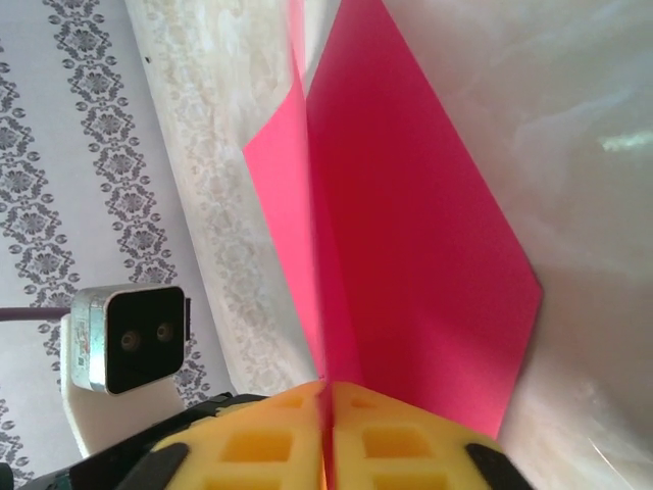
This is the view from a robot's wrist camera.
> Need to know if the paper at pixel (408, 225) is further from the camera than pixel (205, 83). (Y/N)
N
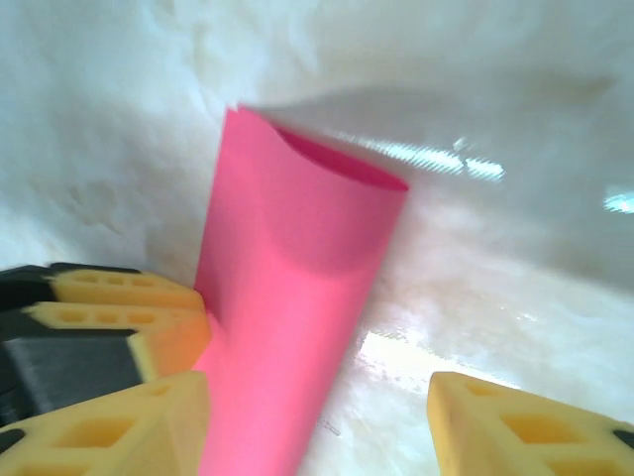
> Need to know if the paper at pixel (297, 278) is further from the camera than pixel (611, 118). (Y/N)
Y
